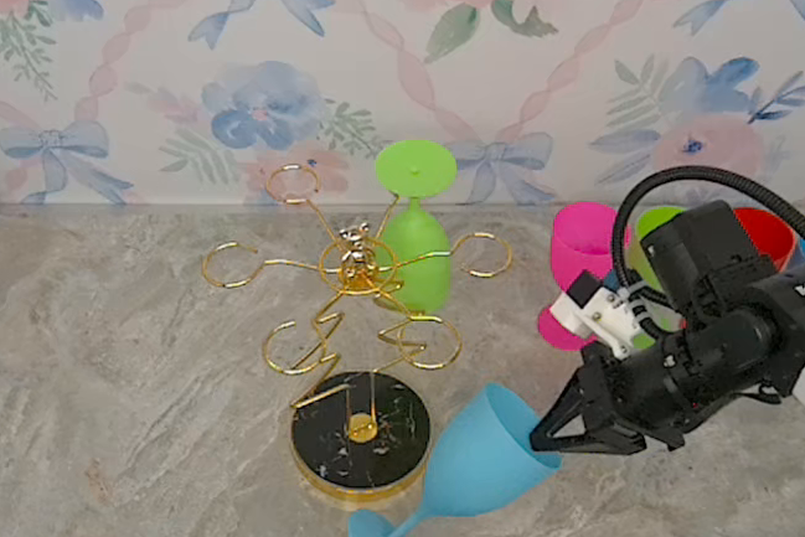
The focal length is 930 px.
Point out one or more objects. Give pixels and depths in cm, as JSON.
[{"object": "gold wire glass rack", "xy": [360, 427], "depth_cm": 99.9}]
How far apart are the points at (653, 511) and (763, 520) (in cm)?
11.3
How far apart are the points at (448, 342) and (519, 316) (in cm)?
9.7
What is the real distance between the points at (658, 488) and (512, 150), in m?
0.47
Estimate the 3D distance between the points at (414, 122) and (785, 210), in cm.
64.8
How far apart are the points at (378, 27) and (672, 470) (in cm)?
59.4
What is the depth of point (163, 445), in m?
1.01
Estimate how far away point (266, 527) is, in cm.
95.1
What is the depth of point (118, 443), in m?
1.02
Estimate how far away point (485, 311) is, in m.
1.13
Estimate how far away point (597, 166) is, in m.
1.22
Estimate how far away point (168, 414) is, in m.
1.04
